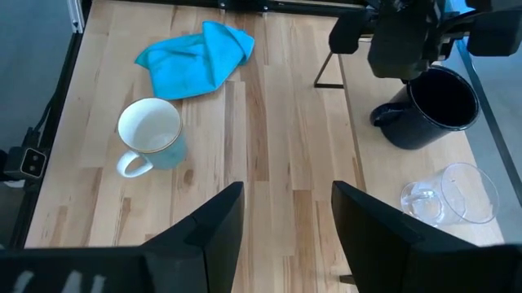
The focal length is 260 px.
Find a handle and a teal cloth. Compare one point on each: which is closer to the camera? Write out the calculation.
Handle: pixel (387, 112), depth ≈ 37.6 cm
Teal cloth: pixel (191, 61), depth ≈ 58.1 cm
Compare the depths: 37.6 < 58.1
Closer: handle
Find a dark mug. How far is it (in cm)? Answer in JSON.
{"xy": [432, 109], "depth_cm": 40.0}
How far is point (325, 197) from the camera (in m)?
0.525
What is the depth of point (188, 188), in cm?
49.5
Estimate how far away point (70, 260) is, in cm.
3.5
